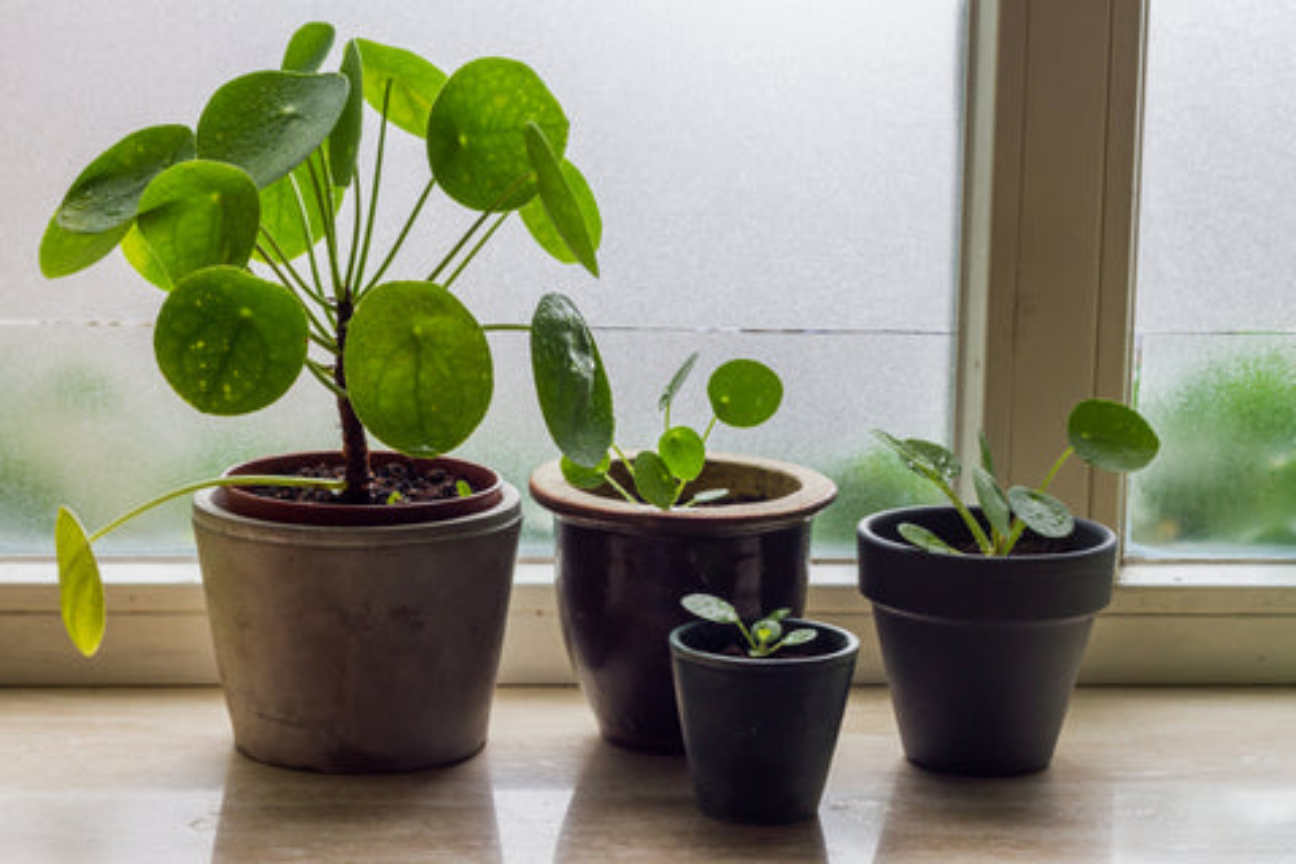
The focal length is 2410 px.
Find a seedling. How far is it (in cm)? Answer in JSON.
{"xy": [1021, 503], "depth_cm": 103.0}
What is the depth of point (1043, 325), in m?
1.144
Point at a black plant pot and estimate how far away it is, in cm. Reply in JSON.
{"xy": [981, 638], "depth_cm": 102.3}
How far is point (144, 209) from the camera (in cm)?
92.6
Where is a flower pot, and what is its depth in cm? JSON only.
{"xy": [357, 630], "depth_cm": 101.6}
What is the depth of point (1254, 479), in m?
1.185
